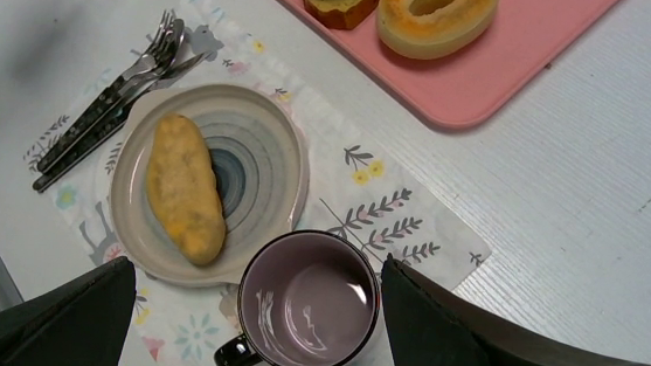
Range to the donut at (438, 4)? [centimetres]
37.7cm
Estimate how far from the lens the bread at (181, 193) is. [centimetres]
37.4cm
the bread at (181, 193), width
[centimetres]
5.8cm
Find the distance between the round plate and the camera. [centimetres]
40.7cm
How far from the donut at (438, 4) is the round plate at (257, 147)? [centimetres]
19.3cm
What is the true length of the bread at (181, 193), not its size in pixels? [centimetres]
12.9cm
